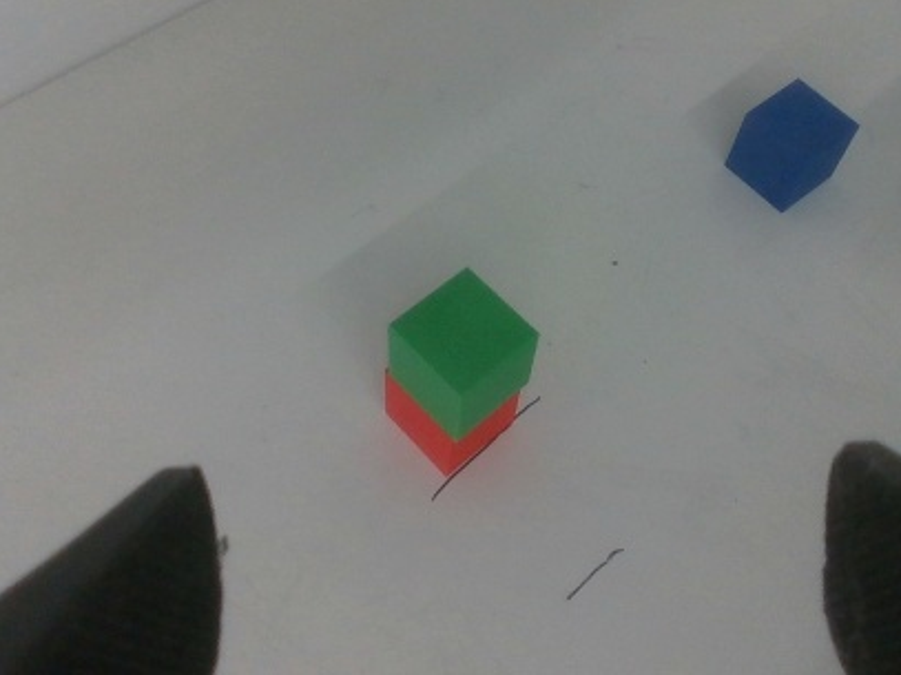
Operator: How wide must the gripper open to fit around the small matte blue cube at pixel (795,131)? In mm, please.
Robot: Probably around 67 mm.
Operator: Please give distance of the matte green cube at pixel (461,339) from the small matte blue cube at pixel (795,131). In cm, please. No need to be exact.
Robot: My estimate is 28 cm.
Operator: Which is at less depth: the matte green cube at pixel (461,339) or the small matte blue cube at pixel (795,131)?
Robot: The matte green cube is closest.
